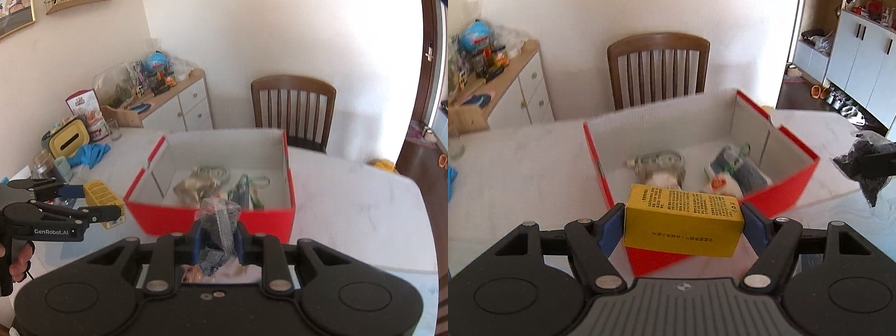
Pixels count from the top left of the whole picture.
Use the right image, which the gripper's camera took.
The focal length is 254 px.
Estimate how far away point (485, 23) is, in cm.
79.2
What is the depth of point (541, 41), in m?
0.948
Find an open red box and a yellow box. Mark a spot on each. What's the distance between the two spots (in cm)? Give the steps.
Open red box: at (780, 195), depth: about 31.2 cm
Yellow box: at (683, 222), depth: about 12.3 cm
Difference in the image plane: about 13.1 cm
Depth difference = 31.2 - 12.3 = 18.9 cm
Distance = sqrt(difference in the image plane^2 + depth difference^2) = sqrt(13.1^2 + 18.9^2) = 23.0 cm
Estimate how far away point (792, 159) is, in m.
0.366
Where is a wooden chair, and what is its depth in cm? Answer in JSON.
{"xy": [658, 41], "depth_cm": 103.1}
